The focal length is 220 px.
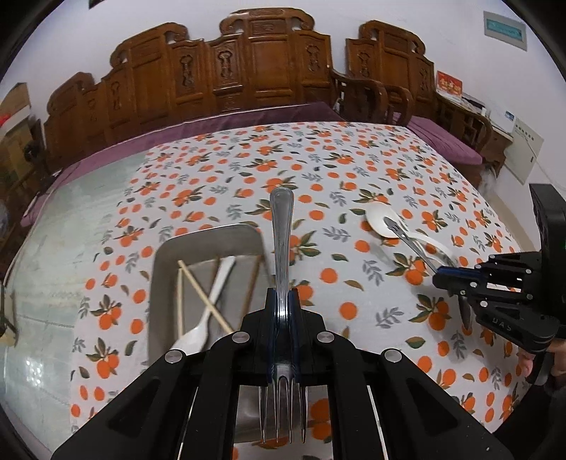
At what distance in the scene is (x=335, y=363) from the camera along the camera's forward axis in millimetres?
64

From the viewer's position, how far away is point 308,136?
0.51 m

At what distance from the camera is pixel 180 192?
36.9 centimetres

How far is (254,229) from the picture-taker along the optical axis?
23.0cm

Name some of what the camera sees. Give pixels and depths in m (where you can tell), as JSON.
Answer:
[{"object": "chopsticks", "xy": [202, 292], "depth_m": 0.228}, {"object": "tray", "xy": [166, 268], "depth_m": 0.227}, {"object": "metal fork", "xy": [282, 247]}]

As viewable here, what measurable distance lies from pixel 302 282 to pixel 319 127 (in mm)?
482

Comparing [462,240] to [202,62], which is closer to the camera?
[462,240]

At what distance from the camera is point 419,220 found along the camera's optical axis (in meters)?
0.31

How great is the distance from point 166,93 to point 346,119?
3.273ft

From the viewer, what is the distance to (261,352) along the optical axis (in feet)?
0.24

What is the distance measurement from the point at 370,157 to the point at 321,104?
2.617 ft

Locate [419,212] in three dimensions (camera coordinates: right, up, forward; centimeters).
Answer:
(23.7, 4.9, 32.2)

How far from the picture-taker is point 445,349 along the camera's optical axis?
17.8 cm

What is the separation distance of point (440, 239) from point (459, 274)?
0.508ft

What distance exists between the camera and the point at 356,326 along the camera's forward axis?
21.1 centimetres

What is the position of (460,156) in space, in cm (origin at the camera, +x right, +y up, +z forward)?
(87.6, 41.4, 74.1)
